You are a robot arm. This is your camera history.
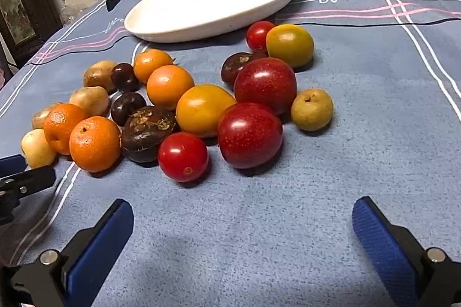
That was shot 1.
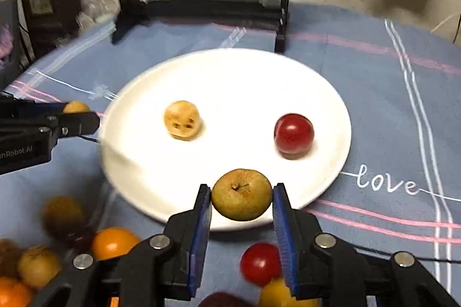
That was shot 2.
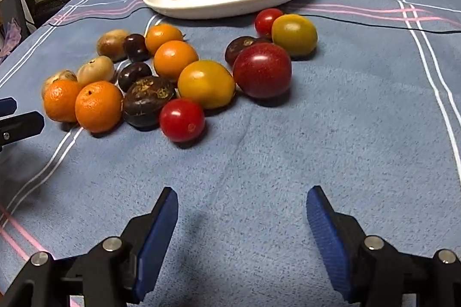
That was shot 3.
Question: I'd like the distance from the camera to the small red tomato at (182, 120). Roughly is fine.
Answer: Around 16 cm

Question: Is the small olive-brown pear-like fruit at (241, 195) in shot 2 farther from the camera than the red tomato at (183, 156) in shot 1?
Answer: No

